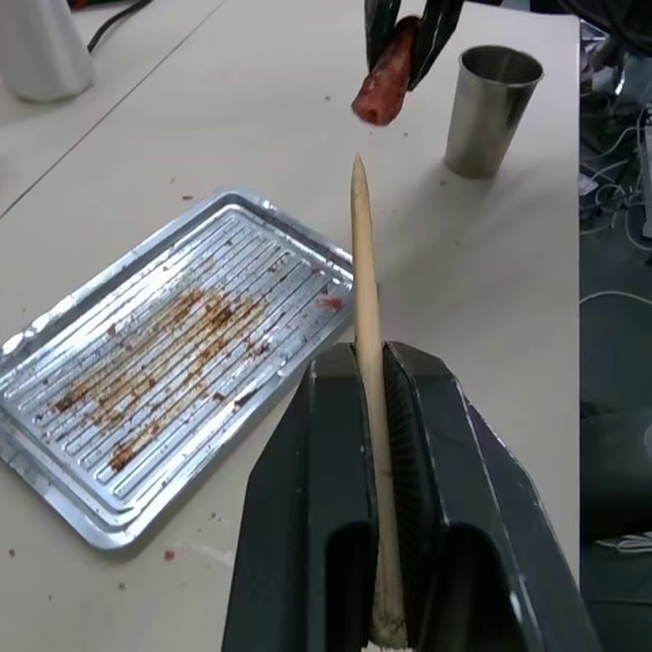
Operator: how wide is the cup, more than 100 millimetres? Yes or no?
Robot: no
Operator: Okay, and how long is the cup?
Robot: about 94 millimetres
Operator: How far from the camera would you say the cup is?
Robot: about 397 millimetres
